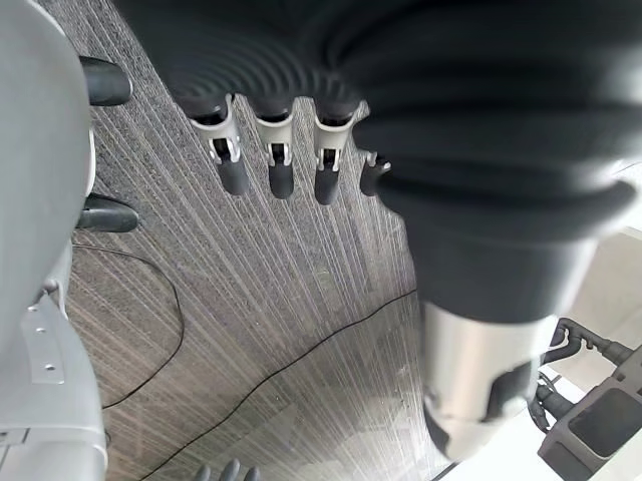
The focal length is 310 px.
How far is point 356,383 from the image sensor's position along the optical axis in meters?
1.350

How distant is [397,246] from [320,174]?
0.914m

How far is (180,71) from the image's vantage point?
80 millimetres

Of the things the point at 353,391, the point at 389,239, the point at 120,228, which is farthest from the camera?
the point at 353,391

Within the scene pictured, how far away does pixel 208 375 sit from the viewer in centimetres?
93.4

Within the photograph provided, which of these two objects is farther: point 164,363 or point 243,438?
point 243,438

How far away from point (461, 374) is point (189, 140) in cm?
65.4

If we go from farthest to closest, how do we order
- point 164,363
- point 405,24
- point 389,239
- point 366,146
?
point 389,239 > point 164,363 > point 366,146 > point 405,24

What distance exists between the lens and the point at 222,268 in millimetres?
777

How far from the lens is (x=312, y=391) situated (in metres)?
1.224

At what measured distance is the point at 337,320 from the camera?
3.564 feet

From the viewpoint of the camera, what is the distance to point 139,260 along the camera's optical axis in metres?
0.675

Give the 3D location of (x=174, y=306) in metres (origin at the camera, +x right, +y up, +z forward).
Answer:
(-0.371, -0.121, 0.769)

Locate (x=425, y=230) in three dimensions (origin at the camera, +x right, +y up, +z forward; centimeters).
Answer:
(2.0, 0.5, 6.1)

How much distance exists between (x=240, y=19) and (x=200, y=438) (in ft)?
4.125

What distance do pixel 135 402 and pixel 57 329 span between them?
71.6 centimetres

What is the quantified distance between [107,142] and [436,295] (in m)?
0.661

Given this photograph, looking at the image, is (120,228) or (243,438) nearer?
(120,228)

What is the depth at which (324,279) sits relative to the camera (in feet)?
3.141

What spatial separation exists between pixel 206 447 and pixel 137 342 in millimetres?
555

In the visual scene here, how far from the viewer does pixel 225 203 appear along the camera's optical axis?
2.289 ft

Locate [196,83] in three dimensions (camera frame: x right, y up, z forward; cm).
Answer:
(-3.5, 4.7, 8.5)

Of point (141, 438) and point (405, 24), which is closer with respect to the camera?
point (405, 24)
